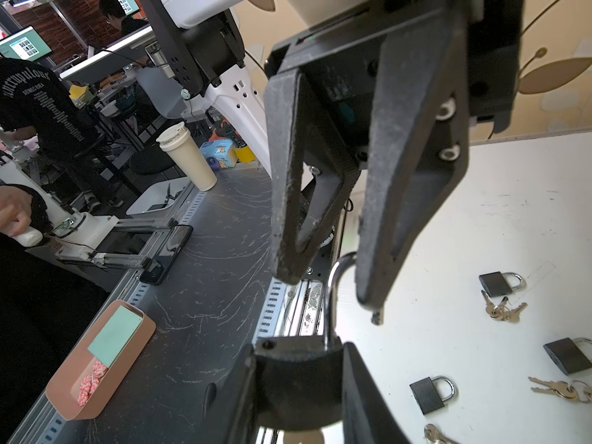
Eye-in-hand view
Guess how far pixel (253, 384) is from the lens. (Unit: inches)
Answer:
Around 3.1 in.
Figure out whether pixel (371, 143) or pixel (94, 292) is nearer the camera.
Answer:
Pixel (371, 143).
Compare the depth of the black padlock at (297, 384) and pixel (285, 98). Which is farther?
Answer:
Pixel (285, 98).
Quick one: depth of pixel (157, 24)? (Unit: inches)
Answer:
Around 11.4 in.
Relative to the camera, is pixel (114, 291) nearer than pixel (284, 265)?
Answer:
No.
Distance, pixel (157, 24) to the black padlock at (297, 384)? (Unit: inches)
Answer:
Around 14.9 in.
